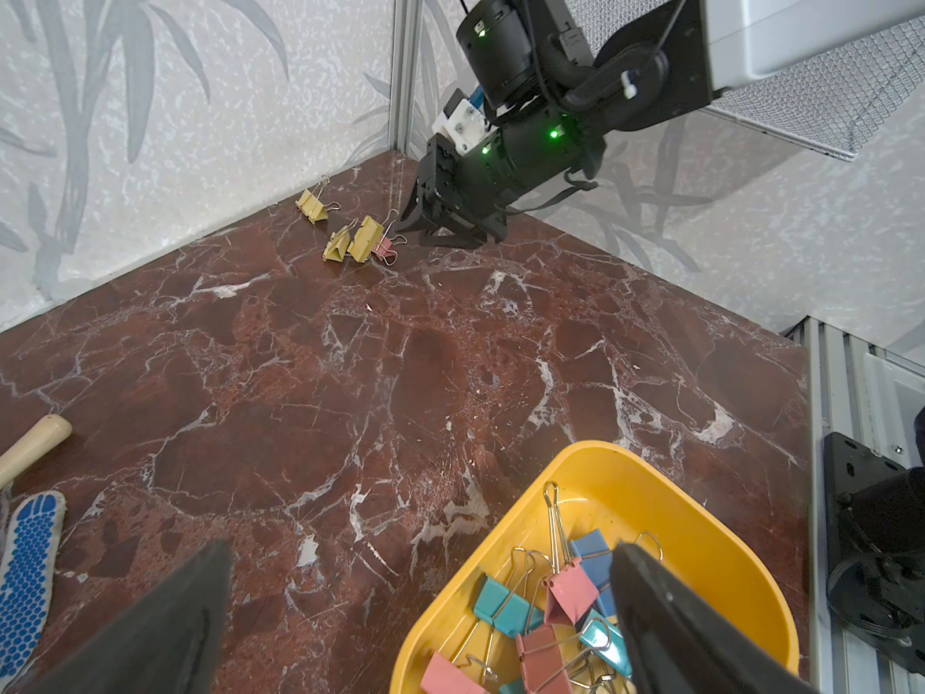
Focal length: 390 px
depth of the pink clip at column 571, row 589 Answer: 263 millimetres
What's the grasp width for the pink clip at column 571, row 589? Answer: 39 millimetres
